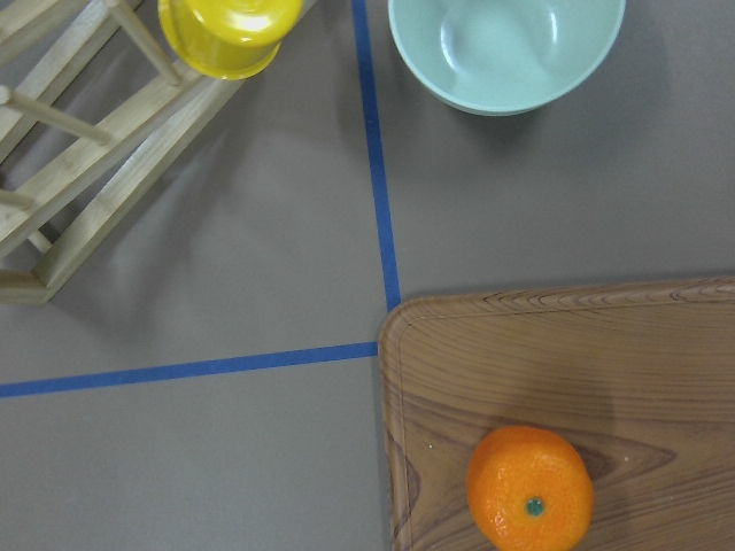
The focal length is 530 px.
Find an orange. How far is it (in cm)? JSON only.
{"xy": [530, 484], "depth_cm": 29.2}
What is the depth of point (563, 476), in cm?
29.2
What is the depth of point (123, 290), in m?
0.389
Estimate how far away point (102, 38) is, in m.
0.386
